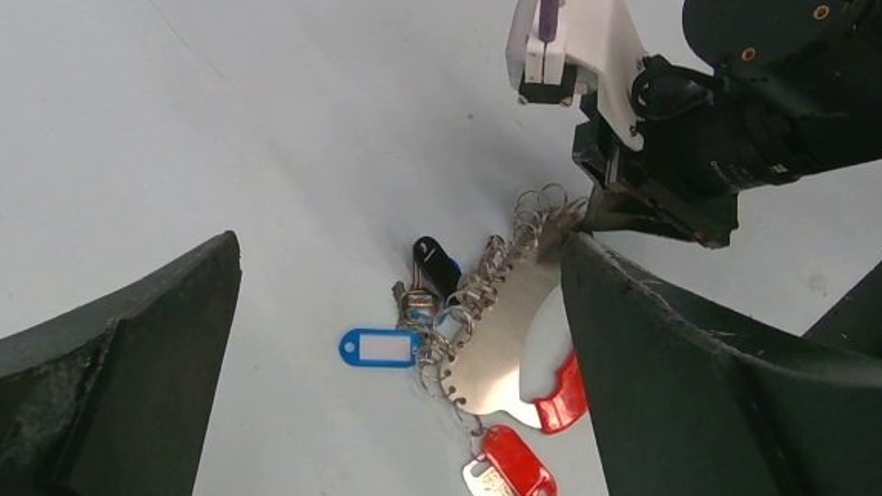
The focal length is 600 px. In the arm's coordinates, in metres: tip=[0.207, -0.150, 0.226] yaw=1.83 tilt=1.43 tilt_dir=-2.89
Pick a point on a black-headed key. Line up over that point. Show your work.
Black-headed key: at (437, 261)
Spot straight below the gripper: (383, 408)
Offset right in the image: about 0.032 m
Offset up in the image: about 0.085 m
Image right, in the arm's axes = (cos(yaw), sin(yaw)) = (cos(1.83), sin(1.83)) = (-0.256, 0.967)
Image up, in the arm's axes = (-sin(yaw), cos(yaw)) = (-0.967, -0.256)
Move = offset right * image right + offset up * image up = 0.032 * (-0.256, 0.967) + 0.085 * (-0.967, -0.256) = (-0.090, 0.009) m
Goal = tip + move = (0.207, -0.150) + (-0.090, 0.009) = (0.117, -0.141) m
Length of the move = sqrt((-0.090)^2 + 0.009^2) = 0.090 m
Lined up before moving (within 0.02 m)? 0.090 >= 0.02, so no
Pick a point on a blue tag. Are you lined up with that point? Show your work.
Blue tag: at (386, 347)
Spot straight below the gripper: (383, 408)
Offset right in the image: about 0.001 m
Offset up in the image: about 0.034 m
Image right, in the arm's axes = (cos(yaw), sin(yaw)) = (cos(1.83), sin(1.83)) = (-0.256, 0.967)
Image up, in the arm's axes = (-sin(yaw), cos(yaw)) = (-0.967, -0.256)
Move = offset right * image right + offset up * image up = 0.001 * (-0.256, 0.967) + 0.034 * (-0.967, -0.256) = (-0.033, -0.008) m
Goal = tip + move = (0.207, -0.150) + (-0.033, -0.008) = (0.174, -0.158) m
Length of the move = sqrt((-0.033)^2 + (-0.008)^2) = 0.034 m
Lined up (within 0.02 m)? 0.034 >= 0.02, so no
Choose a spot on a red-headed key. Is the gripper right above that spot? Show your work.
Red-headed key: at (517, 467)
Spot straight below the gripper: (383, 408)
Offset right in the image: about 0.072 m
Offset up in the image: about -0.029 m
Image right, in the arm's axes = (cos(yaw), sin(yaw)) = (cos(1.83), sin(1.83)) = (-0.256, 0.967)
Image up, in the arm's axes = (-sin(yaw), cos(yaw)) = (-0.967, -0.256)
Move = offset right * image right + offset up * image up = 0.072 * (-0.256, 0.967) + (-0.029) * (-0.967, -0.256) = (0.010, 0.077) m
Goal = tip + move = (0.207, -0.150) + (0.010, 0.077) = (0.217, -0.073) m
Length of the move = sqrt(0.010^2 + 0.077^2) = 0.078 m
Lined up (within 0.02 m)? 0.078 >= 0.02, so no
